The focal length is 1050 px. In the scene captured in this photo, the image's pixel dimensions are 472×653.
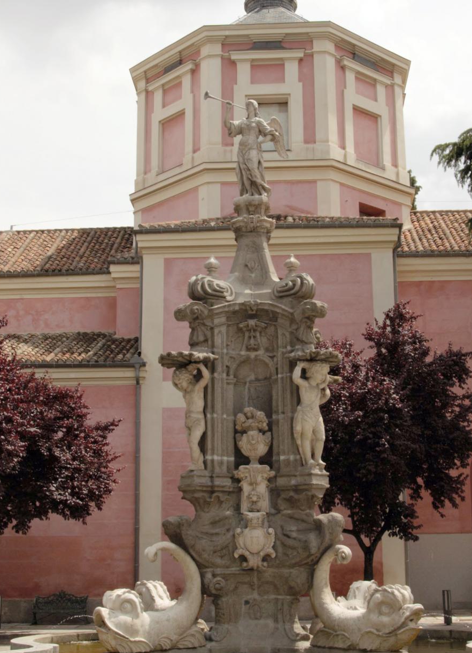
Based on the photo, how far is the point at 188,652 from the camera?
37.1 ft

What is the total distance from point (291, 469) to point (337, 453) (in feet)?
24.9

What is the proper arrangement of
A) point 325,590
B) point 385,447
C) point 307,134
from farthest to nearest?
point 307,134 → point 385,447 → point 325,590

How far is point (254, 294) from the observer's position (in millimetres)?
12806

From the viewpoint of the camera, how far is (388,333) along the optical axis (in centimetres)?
2150

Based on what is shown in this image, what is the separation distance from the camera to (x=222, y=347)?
1254 centimetres

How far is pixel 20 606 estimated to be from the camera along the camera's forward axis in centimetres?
2260

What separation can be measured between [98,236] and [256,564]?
778 inches

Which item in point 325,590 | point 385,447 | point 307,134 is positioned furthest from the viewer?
point 307,134

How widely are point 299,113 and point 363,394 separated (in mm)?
10522

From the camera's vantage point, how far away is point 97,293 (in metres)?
27.7

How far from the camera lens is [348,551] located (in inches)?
449

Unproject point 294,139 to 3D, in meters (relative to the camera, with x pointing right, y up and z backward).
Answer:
(1.54, 4.96, -27.51)

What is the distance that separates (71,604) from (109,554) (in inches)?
66.2

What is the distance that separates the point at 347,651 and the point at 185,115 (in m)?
20.1

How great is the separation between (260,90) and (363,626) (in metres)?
19.4

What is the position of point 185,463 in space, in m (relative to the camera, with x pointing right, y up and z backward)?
(-1.13, -3.05, -23.49)

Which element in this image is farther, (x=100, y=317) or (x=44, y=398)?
(x=100, y=317)

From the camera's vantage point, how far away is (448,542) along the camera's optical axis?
23963 millimetres

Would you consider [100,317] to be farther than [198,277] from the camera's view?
Yes

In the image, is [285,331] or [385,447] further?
[385,447]

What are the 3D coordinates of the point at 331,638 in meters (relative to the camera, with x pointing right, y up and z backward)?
(1.00, -3.27, -11.15)

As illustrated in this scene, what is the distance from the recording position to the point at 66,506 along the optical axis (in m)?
18.3
